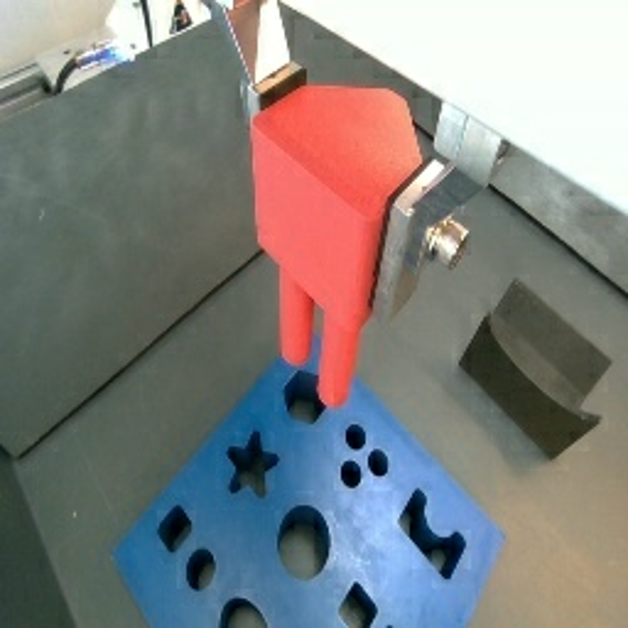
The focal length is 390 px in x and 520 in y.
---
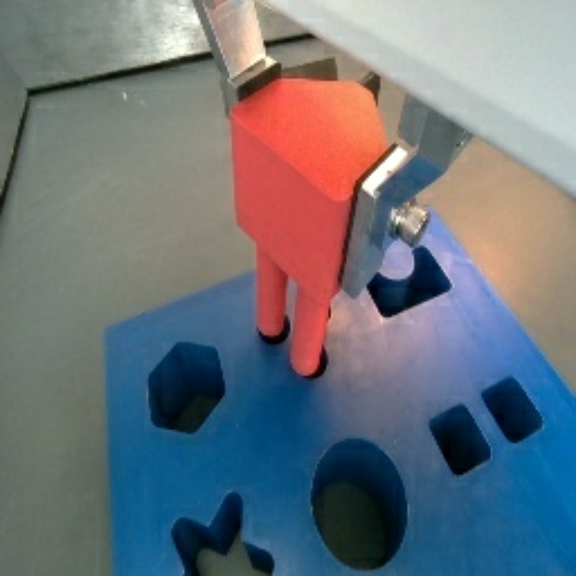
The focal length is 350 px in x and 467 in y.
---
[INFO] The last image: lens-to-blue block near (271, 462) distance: 16.9 cm
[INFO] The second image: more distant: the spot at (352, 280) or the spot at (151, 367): The spot at (151, 367)
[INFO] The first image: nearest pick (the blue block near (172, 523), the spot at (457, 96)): The spot at (457, 96)
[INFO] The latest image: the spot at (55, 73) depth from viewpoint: 46.6 cm
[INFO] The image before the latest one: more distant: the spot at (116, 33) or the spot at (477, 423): The spot at (116, 33)
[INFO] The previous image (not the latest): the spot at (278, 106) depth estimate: 13.7 cm
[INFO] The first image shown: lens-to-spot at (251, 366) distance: 43.6 cm
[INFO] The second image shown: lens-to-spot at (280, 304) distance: 18.4 cm
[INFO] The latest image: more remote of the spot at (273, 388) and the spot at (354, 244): The spot at (273, 388)
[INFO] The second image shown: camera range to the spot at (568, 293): 27.6 cm
